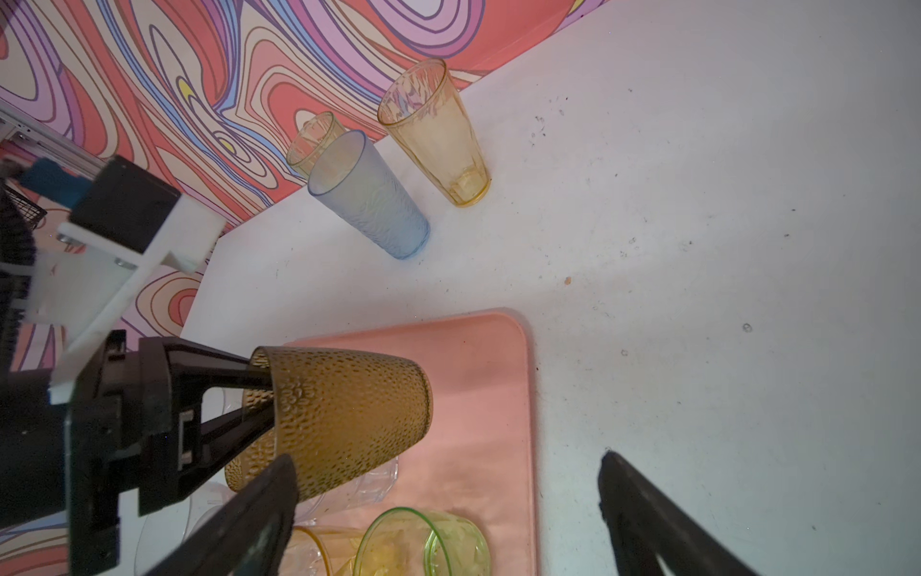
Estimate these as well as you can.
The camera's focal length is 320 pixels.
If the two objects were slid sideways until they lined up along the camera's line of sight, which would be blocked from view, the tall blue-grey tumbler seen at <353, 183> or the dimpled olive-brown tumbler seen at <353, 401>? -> The tall blue-grey tumbler.
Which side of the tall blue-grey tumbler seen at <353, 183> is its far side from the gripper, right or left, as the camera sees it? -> Left.
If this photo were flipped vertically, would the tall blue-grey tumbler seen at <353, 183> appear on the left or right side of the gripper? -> Left.
